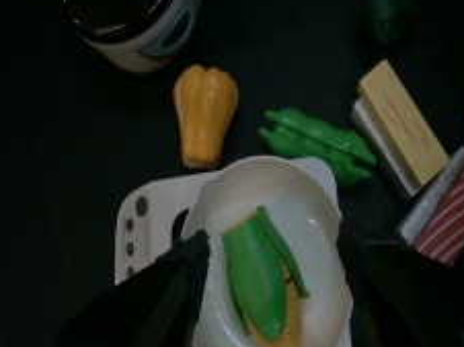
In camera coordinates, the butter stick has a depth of 0.241 meters.
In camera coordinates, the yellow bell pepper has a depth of 0.260 meters.
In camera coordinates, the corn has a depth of 0.223 meters.
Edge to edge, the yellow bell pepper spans 0.044 meters.
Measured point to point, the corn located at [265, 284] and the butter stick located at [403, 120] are 0.138 meters apart.
